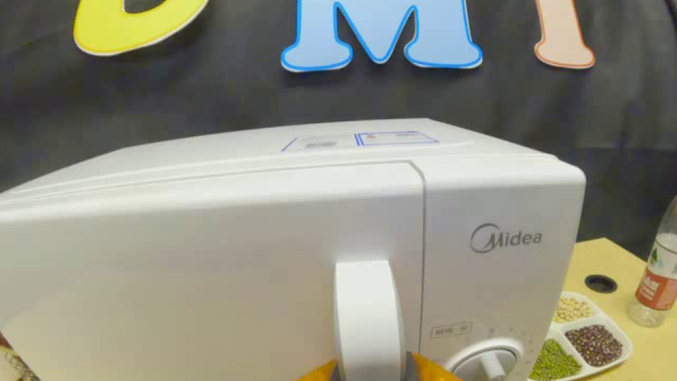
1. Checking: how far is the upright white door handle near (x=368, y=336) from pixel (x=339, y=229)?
4.6 centimetres
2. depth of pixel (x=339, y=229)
12.6 centimetres
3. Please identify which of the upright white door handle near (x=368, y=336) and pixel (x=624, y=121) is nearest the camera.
the upright white door handle near (x=368, y=336)
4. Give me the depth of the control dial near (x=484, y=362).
14.1 centimetres
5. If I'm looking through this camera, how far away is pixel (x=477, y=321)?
13.9 centimetres
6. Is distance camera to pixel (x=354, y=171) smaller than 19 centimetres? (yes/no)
yes
